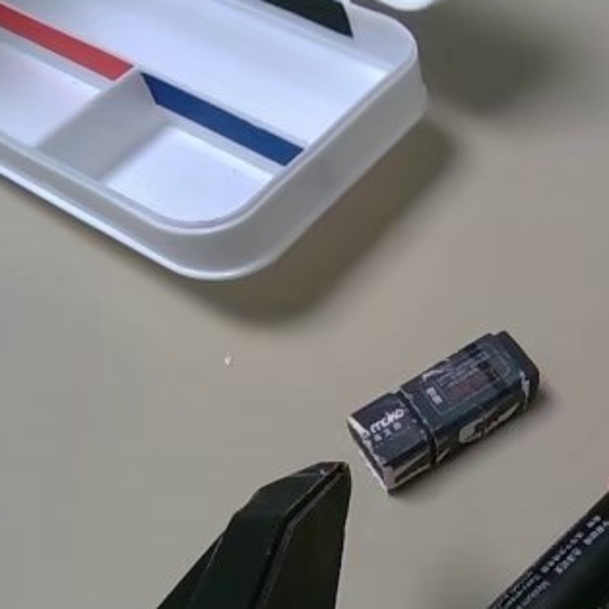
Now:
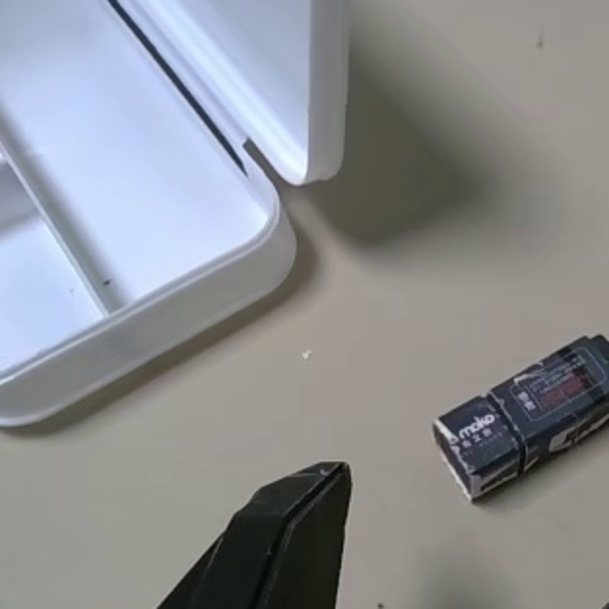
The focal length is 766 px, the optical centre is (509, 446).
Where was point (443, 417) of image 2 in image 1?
[355, 414]
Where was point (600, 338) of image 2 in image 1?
[503, 334]
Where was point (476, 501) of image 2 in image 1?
[392, 492]
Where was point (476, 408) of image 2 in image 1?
[386, 404]
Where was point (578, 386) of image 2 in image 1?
[483, 380]
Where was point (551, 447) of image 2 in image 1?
[461, 438]
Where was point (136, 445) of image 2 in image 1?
[59, 453]
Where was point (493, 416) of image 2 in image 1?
[403, 410]
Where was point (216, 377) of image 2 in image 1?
[137, 384]
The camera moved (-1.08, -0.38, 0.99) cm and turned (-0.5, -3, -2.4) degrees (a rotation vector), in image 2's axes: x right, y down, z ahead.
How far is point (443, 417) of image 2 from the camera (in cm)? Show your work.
In image 1: (355, 414)
Lens distortion: small
Without the rotation = (355, 414) rotated by (0.5, 3, 2.4) degrees = (398, 402)
Shift in x = 398 - 443 = -45 px
Pixels from centre = 398 - 509 = -111 px
Depth = (focal length * move right - pixels from centre * move ahead) / shift = (766 * (-1.08) - (-111) * 0.99) / (-45) = (-827.28 - (-109.89)) / (-45) = -717.39 / (-45) = 15.9 cm
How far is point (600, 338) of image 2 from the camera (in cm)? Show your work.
In image 1: (503, 334)
Lens distortion: small
Without the rotation = (503, 334) rotated by (0.5, 3, 2.4) degrees = (548, 328)
Shift in x = 548 - 600 = -52 px
Pixels from centre = 548 - 509 = 39 px
Depth = (focal length * move right - pixels from centre * move ahead) / shift = (766 * (-1.08) - 39 * 0.99) / (-52) = (-827.28 - 38.61) / (-52) = -865.89 / (-52) = 16.7 cm
